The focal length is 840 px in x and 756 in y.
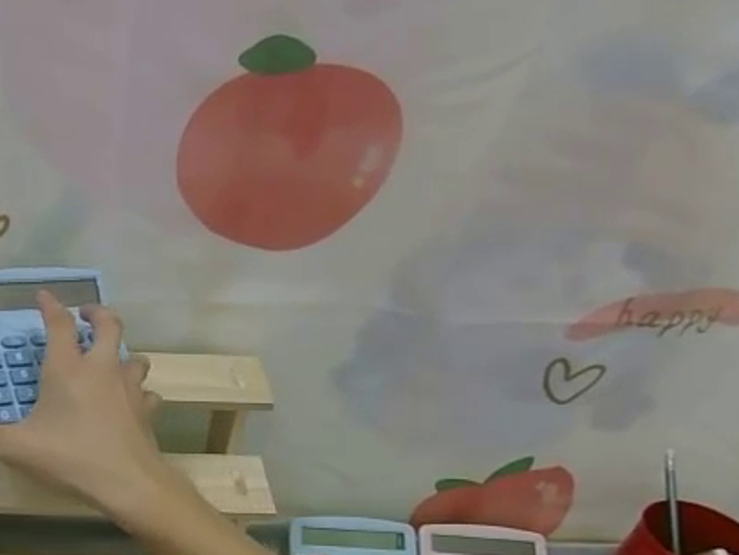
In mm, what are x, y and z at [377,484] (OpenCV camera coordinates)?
(11, 213, 809)

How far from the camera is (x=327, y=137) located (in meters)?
0.614

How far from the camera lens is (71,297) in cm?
59.6

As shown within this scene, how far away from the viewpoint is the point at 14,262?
59.3cm

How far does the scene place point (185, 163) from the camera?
1.930ft

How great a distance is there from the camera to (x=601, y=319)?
2.490 feet

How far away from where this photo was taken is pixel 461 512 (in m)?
0.844

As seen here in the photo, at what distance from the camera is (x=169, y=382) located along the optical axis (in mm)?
609

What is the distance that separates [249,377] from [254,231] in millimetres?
126

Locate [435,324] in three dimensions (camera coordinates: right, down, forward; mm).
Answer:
(50, 43, 721)

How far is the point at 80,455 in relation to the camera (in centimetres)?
41.2

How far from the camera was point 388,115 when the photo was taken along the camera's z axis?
618 mm

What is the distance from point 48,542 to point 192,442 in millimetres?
163

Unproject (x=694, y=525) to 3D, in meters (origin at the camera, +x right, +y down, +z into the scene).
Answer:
(0.270, 0.242, 0.831)

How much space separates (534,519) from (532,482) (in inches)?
2.27
